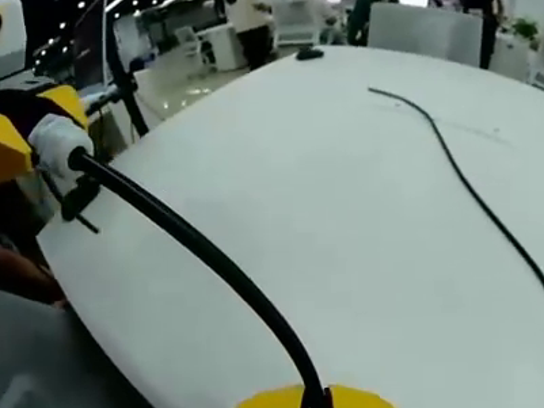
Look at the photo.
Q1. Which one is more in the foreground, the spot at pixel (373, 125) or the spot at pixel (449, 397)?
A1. The spot at pixel (449, 397).

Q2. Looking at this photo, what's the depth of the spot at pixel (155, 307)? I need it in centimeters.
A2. 26.7 cm.

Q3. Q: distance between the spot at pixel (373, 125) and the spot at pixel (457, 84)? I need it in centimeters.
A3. 39.9 cm.

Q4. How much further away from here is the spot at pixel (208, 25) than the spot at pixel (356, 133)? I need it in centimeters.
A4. 437.4 cm.

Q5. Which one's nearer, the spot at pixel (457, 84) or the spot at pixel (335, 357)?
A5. The spot at pixel (335, 357).

